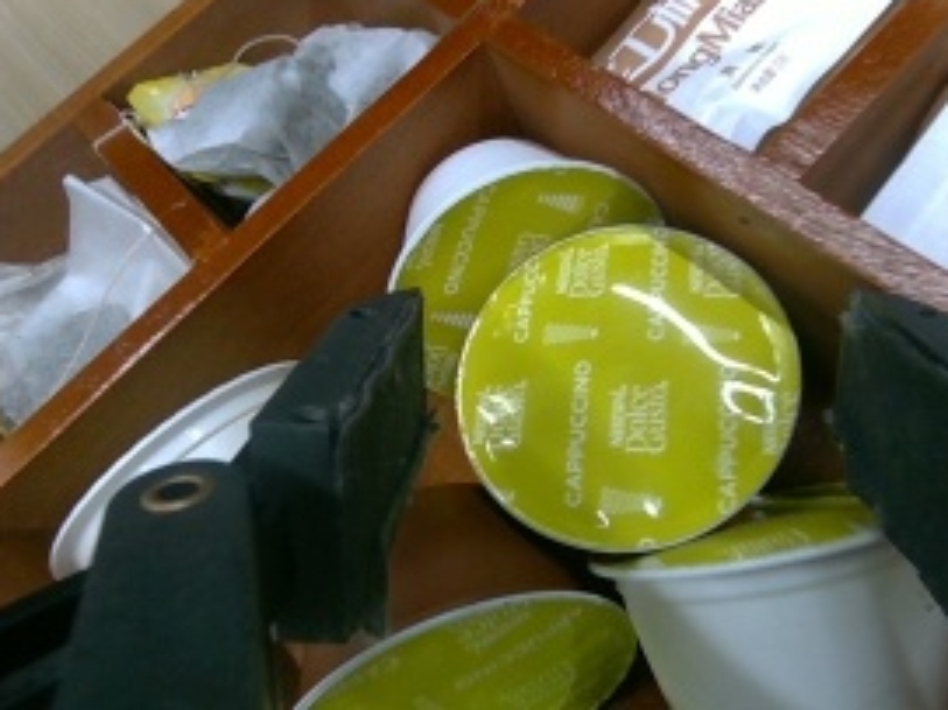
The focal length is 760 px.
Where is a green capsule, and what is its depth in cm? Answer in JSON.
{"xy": [624, 386], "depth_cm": 11.0}
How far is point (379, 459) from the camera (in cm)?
7.4
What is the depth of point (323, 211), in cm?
13.3
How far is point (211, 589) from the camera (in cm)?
5.1
